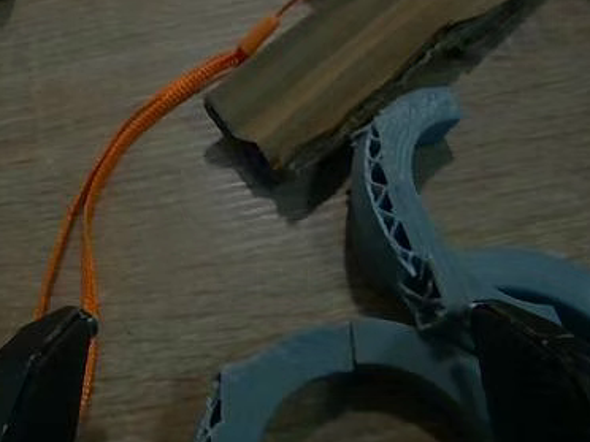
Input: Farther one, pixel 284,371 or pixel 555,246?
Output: Pixel 555,246.
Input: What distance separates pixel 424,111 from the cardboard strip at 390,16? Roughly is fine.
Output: Around 4 centimetres.
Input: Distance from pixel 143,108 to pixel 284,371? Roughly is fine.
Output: Around 8 centimetres.
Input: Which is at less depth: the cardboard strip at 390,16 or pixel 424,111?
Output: Pixel 424,111.
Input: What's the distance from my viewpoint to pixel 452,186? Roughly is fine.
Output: Around 16 centimetres.
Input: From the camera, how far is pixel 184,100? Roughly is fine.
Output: Around 17 centimetres.
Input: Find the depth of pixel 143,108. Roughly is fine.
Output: Around 17 centimetres.
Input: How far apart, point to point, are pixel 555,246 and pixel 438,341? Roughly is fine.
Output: Around 4 centimetres.
